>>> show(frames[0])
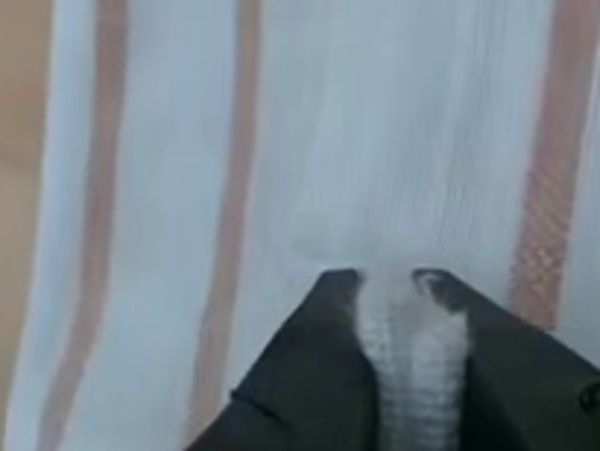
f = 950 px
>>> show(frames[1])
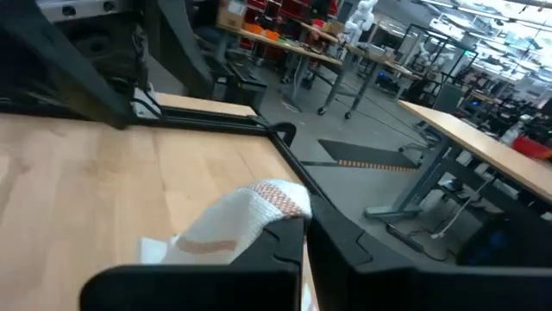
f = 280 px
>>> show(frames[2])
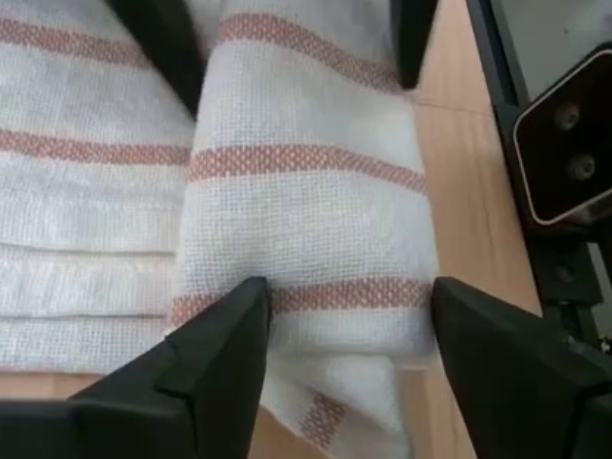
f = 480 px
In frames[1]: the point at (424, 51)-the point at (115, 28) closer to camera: The point at (115, 28)
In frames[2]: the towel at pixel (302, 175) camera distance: 113 millimetres
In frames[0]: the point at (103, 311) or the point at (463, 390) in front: The point at (463, 390)
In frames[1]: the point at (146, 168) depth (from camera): 487 millimetres
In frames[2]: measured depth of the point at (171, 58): 136 millimetres
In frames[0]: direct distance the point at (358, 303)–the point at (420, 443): 15 millimetres
